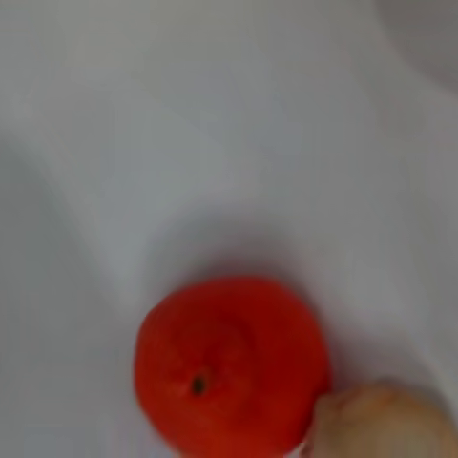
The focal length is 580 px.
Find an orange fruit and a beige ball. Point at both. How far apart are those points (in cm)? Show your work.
Orange fruit: at (233, 371), depth ≈ 20.4 cm
Beige ball: at (377, 420), depth ≈ 21.7 cm
Gap in the image plane ≈ 5.7 cm
Depth gap = 21.7 - 20.4 = 1.3 cm
Straight-line distance = sqrt(gap in the image plane^2 + depth gap^2) = sqrt(5.7^2 + 1.3^2) = 5.8 cm
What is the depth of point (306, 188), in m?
0.26
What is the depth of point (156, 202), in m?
0.27
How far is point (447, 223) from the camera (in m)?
0.25
